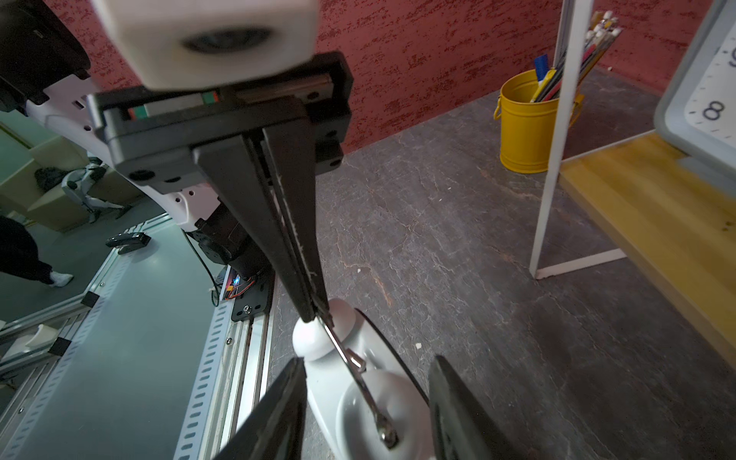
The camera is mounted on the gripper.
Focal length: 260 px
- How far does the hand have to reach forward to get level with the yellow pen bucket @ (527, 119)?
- That'd be 32.7 centimeters.
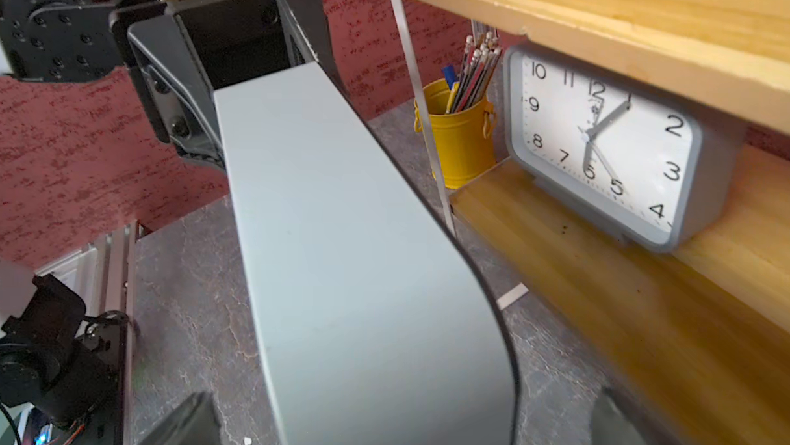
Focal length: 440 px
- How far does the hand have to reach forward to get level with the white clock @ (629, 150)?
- That'd be 18.8 centimeters.
